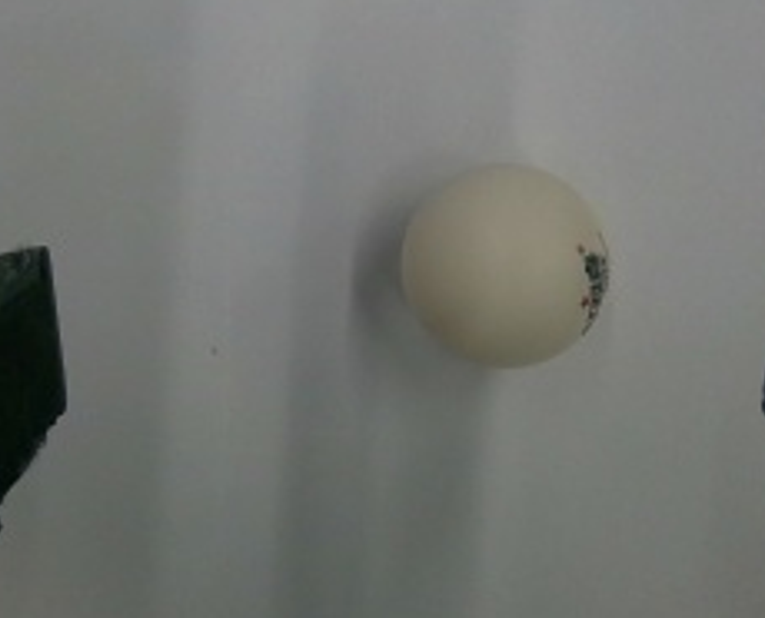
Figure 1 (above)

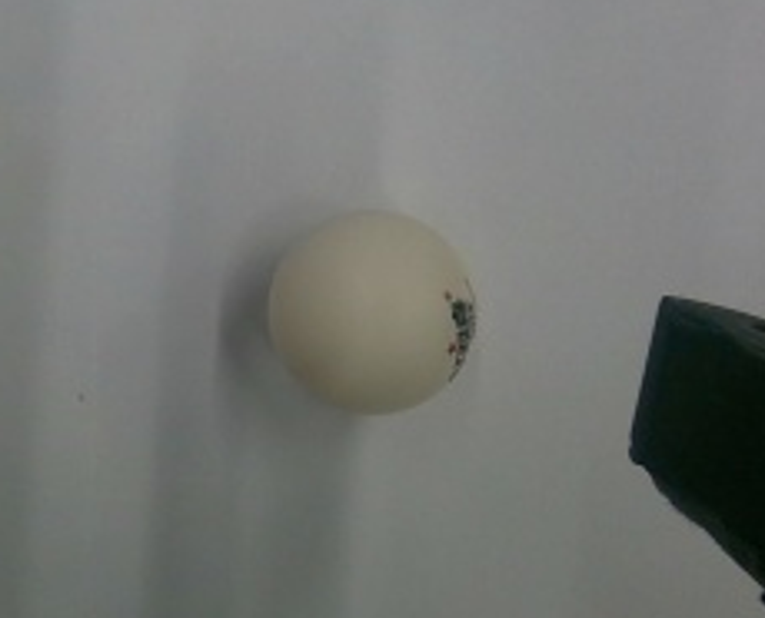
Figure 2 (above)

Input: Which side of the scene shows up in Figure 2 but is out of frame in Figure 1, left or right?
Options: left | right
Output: right
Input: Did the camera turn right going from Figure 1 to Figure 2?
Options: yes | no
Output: yes
